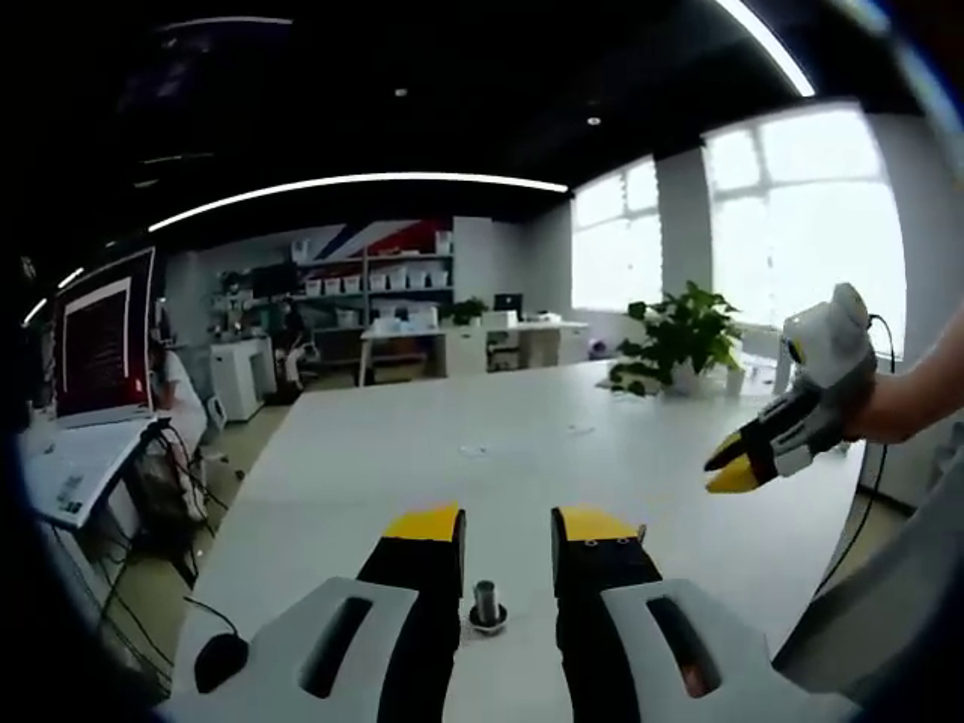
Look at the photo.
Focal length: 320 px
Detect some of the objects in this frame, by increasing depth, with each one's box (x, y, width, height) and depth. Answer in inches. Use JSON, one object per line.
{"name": "white desk", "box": [194, 362, 669, 361], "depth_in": 24.4}
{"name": "green potted plant", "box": [610, 282, 131, 114], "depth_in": 34.2}
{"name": "white desk", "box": [211, 337, 66, 85], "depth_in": 103.1}
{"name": "white cabinet", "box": [444, 327, 44, 50], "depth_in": 124.6}
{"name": "white cabinet", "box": [557, 327, 32, 39], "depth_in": 128.4}
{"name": "computer monitor", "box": [252, 262, 46, 36], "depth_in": 130.0}
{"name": "white desk", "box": [358, 321, 231, 66], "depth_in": 132.8}
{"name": "green potted plant", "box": [440, 297, 48, 28], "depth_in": 140.9}
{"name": "computer monitor", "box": [493, 294, 30, 22], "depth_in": 157.2}
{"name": "white storage bin", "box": [324, 277, 18, 18], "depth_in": 198.9}
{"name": "white storage bin", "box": [336, 309, 24, 19], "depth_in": 205.5}
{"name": "white storage bin", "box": [369, 273, 18, 19], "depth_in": 206.9}
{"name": "white storage bin", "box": [389, 267, 19, 24], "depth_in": 210.8}
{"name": "white storage bin", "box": [408, 270, 21, 19], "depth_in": 215.3}
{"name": "white storage bin", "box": [435, 230, 18, 26], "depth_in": 216.7}

